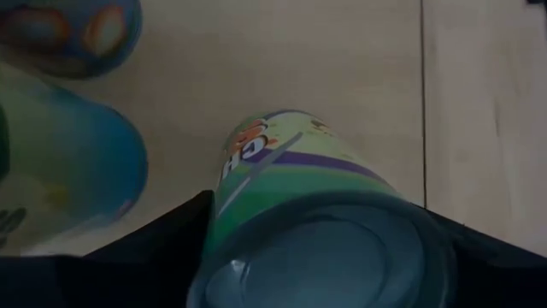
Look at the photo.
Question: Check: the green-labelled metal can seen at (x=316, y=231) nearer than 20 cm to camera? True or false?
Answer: true

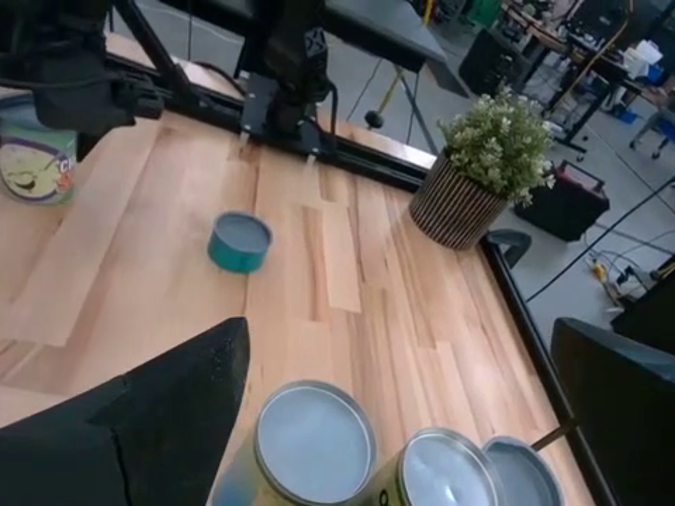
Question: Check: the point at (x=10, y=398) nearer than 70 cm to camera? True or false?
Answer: true

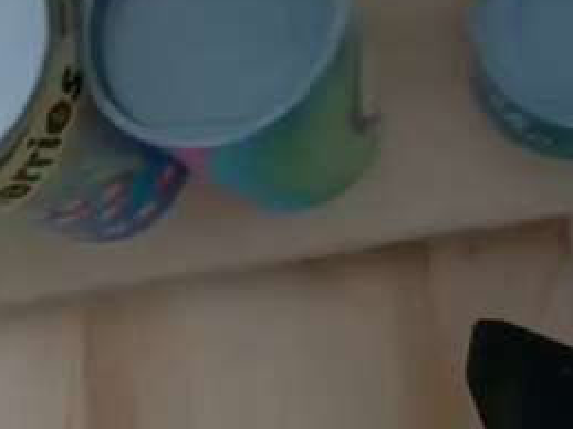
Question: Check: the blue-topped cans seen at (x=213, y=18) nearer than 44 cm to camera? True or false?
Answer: true

